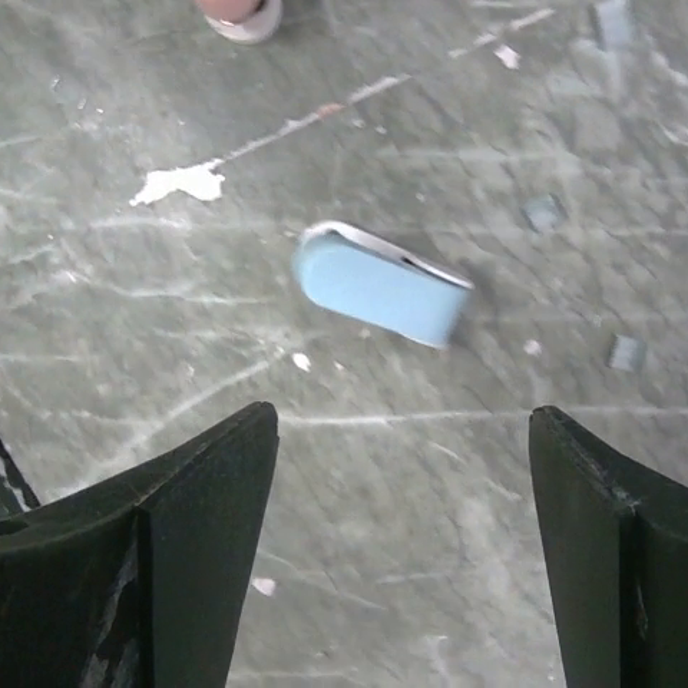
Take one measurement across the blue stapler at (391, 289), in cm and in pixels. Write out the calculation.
Physical size ≈ 6.1 cm
Endpoints: (298, 249), (457, 318)
Size in pixels = sqrt((457 - 298)^2 + (318 - 249)^2) = 173 px
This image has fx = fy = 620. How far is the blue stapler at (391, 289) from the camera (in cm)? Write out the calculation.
Distance from the camera = focal length * physical size / size in pixels = 620 * 6.1 / 173 = 21.9 cm
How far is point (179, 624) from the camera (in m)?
0.091
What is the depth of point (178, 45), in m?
0.229
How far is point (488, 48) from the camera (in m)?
0.230
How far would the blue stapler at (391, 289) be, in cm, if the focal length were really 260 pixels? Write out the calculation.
Distance from the camera = focal length * physical size / size in pixels = 260 * 6.1 / 173 = 9.2 cm
